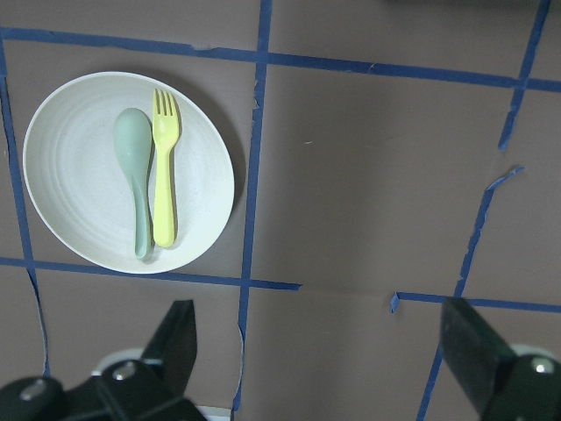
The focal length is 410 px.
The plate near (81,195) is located 34 centimetres from the end effector's fingertips.
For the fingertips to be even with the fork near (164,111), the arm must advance 23 centimetres.
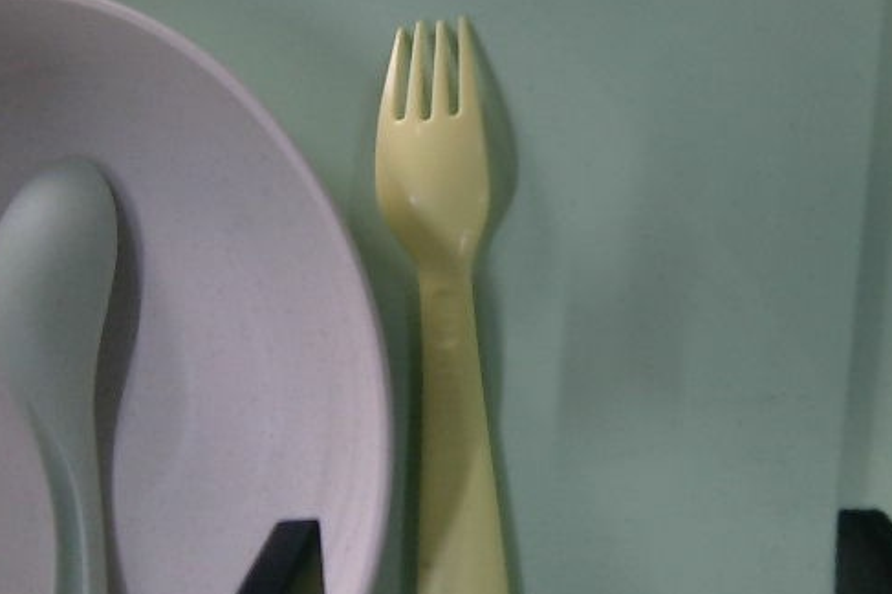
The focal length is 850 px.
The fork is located 9 centimetres from the end effector's fingertips.
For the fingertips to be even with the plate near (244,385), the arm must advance 4 centimetres.
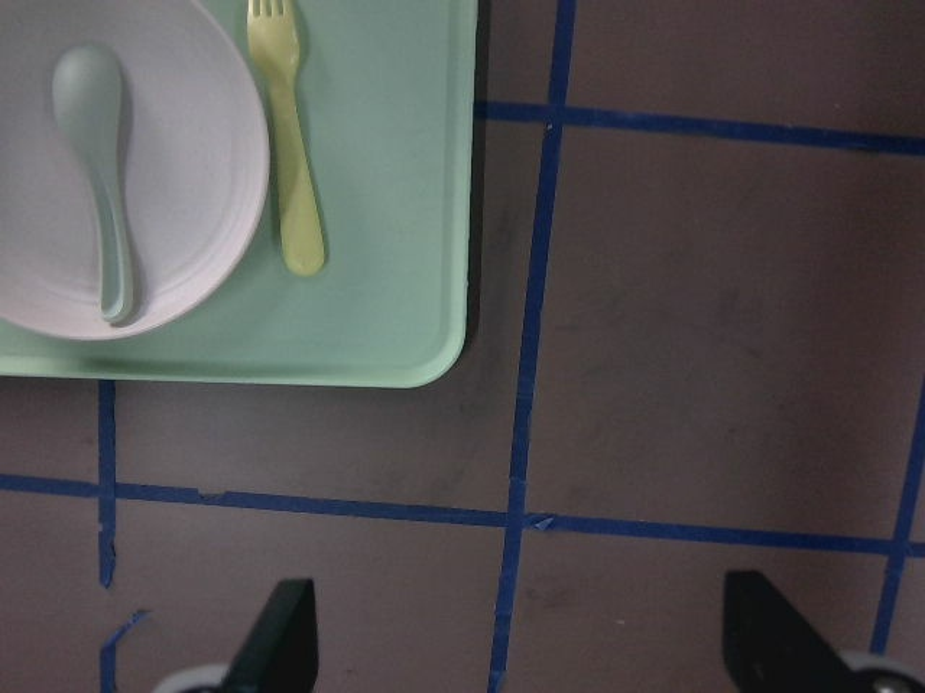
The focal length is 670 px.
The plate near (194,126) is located 31 centimetres from the end effector's fingertips.
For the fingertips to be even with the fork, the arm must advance 21 centimetres.
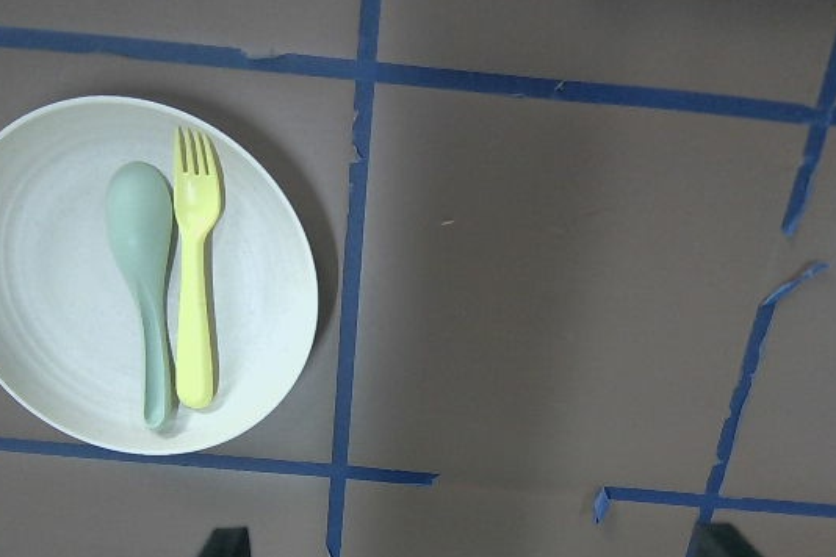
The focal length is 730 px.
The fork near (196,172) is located 29 centimetres from the end effector's fingertips.
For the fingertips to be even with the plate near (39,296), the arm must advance 26 centimetres.
